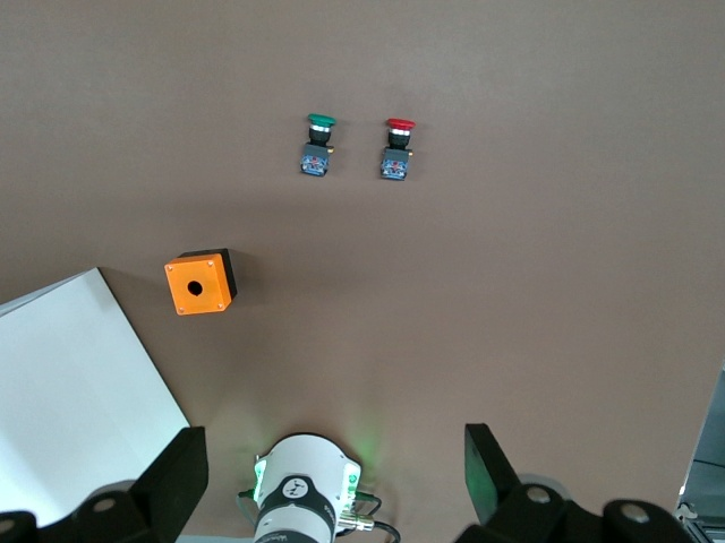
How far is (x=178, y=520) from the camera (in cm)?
12.5

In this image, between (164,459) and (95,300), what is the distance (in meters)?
0.63

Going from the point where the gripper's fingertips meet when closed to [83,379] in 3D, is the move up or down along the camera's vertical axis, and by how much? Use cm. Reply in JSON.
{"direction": "down", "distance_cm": 8.1}

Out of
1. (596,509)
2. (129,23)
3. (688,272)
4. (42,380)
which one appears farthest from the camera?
(596,509)

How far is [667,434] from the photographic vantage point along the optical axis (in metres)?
0.75

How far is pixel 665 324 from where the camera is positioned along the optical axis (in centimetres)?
68.5

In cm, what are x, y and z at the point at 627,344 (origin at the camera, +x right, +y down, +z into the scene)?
(42.0, 11.4, 69.8)

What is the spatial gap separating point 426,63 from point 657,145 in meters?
0.34

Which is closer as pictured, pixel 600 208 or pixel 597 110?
pixel 597 110

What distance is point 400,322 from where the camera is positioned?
2.288ft

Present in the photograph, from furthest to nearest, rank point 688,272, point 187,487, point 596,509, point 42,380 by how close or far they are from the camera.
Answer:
point 596,509 > point 688,272 > point 42,380 > point 187,487

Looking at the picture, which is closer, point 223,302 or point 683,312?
point 223,302

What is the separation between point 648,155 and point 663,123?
4.3cm

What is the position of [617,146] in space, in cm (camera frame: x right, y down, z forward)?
(35.0, -17.6, 60.1)

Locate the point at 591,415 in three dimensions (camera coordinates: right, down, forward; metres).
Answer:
(0.388, 0.244, 0.744)

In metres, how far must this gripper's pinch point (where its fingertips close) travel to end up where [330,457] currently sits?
0.64

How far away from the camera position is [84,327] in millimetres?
608

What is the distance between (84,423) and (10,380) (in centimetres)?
10.9

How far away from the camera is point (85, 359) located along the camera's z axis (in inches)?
23.28

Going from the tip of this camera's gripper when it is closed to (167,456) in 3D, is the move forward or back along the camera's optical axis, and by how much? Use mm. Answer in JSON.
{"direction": "back", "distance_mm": 37}

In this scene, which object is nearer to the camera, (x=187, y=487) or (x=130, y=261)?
(x=187, y=487)

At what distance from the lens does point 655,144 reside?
598 mm

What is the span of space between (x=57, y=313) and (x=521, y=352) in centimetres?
67.7

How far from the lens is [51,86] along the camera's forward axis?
59.8cm

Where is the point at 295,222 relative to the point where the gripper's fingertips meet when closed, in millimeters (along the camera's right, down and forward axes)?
(-93, -135, 486)

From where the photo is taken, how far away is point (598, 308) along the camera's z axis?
0.68 m

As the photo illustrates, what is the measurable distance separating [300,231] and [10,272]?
1.547ft
